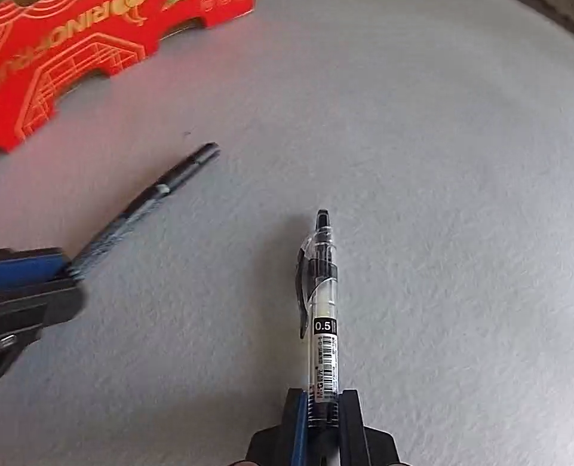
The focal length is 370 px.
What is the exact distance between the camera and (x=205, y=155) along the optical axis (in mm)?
164

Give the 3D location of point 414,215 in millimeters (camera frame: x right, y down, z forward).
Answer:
(58, -9, 164)

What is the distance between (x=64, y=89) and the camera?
187 millimetres

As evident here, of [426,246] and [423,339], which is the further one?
[426,246]

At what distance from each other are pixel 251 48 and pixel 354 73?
70mm

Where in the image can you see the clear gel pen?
(324, 316)

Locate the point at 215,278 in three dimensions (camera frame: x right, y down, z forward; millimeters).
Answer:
(-28, 17, 140)

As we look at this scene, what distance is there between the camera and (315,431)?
0.100 metres

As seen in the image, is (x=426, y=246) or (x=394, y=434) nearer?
(x=394, y=434)

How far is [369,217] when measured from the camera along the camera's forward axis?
0.527 ft

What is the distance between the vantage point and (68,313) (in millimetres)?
119

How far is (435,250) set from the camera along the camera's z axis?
6.11 inches

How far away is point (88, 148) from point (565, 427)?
27.4 cm

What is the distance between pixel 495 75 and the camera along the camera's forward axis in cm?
25.0

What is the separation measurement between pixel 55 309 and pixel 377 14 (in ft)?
1.039

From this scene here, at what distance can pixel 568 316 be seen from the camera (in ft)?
0.472

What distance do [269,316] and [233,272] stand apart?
0.075 feet

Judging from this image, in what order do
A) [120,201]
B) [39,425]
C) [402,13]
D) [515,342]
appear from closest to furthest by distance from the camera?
[39,425], [515,342], [120,201], [402,13]
